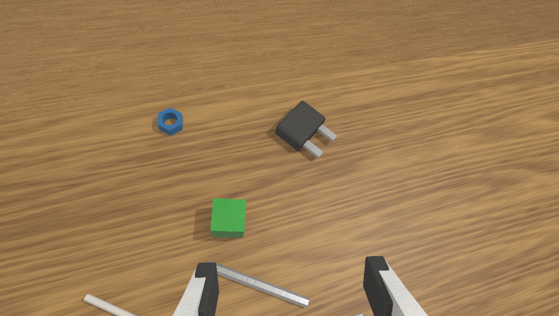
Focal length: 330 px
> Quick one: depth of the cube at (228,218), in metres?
about 0.241 m
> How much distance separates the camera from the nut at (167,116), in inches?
about 11.3 in
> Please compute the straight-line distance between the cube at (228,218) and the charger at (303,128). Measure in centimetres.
about 10.2 cm
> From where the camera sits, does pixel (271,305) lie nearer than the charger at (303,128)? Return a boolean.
true
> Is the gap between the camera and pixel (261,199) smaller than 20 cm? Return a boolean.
false
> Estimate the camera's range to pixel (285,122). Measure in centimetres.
about 28.9 cm
